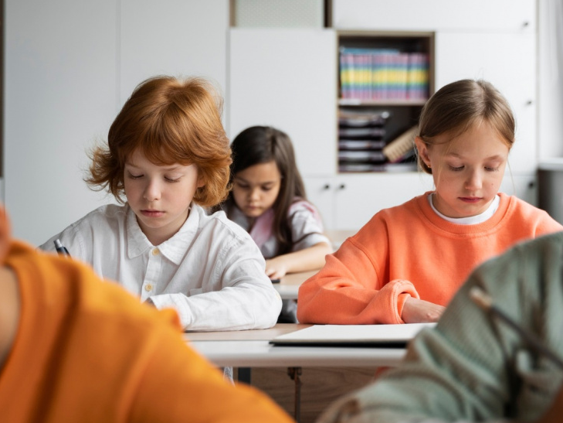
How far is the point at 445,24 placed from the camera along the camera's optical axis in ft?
14.7

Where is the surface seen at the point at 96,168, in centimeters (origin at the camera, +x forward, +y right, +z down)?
(191, -47, -11)

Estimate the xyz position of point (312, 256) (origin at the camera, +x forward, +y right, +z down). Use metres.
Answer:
(2.70, 0.11, 0.16)

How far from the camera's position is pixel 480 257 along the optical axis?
1.75 metres

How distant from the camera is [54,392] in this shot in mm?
624

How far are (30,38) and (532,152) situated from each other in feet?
10.3

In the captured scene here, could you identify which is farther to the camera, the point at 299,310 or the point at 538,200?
the point at 538,200

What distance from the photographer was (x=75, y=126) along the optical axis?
4.50 metres

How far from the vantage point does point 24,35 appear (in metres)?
4.45

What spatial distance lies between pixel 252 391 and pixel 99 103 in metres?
4.09

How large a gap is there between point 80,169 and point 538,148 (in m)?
2.81

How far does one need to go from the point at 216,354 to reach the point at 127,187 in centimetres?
64

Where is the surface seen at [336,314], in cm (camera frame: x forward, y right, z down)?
(159, 12, 22)

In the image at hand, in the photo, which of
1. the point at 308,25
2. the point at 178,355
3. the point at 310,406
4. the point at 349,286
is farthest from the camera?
the point at 308,25

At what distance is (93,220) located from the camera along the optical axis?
1825mm

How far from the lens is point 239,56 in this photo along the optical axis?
4.45m

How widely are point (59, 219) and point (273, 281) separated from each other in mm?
2566

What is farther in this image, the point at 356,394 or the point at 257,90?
the point at 257,90

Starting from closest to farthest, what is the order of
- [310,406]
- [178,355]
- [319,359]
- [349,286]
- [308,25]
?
[178,355] < [319,359] < [349,286] < [310,406] < [308,25]

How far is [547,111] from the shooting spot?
4601 millimetres

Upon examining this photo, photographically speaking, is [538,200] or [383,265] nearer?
[383,265]

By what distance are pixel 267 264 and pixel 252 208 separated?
1.62 feet

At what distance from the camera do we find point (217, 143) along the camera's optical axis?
5.89 feet
